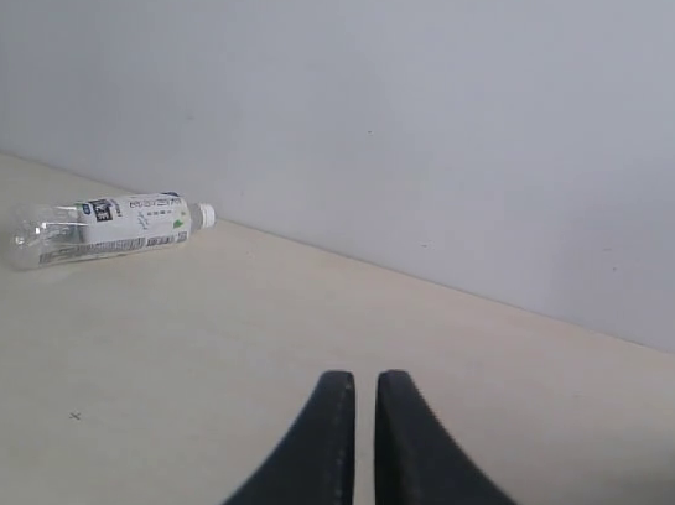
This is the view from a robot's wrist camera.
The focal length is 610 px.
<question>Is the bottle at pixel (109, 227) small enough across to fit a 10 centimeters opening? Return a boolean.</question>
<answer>True</answer>
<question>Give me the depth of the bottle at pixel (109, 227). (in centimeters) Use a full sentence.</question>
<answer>Seen from the camera, the bottle at pixel (109, 227) lies at a depth of 63.8 centimeters.</answer>
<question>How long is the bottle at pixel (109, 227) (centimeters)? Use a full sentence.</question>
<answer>The object referred to as the bottle at pixel (109, 227) is roughly 22.4 centimeters long.</answer>
